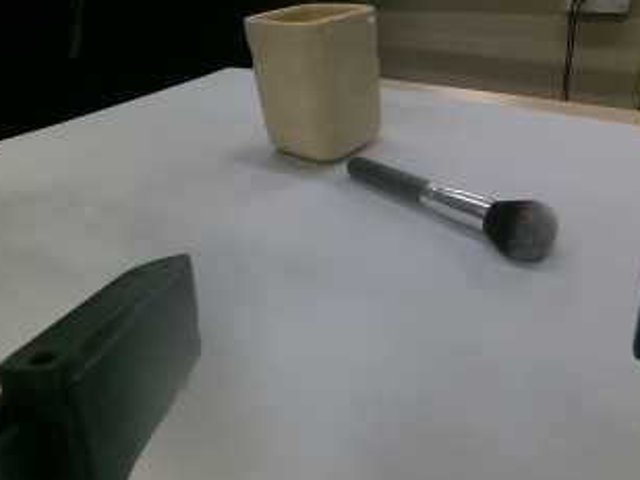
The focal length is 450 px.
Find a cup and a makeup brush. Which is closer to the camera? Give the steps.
Cup: at (311, 40), depth ≈ 31.0 cm
Makeup brush: at (516, 222), depth ≈ 24.2 cm
Depths: 24.2 < 31.0
Closer: makeup brush
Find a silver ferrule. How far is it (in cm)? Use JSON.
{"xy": [458, 203], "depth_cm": 27.5}
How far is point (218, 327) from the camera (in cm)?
22.4
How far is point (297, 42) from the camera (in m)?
0.313
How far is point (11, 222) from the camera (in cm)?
33.0
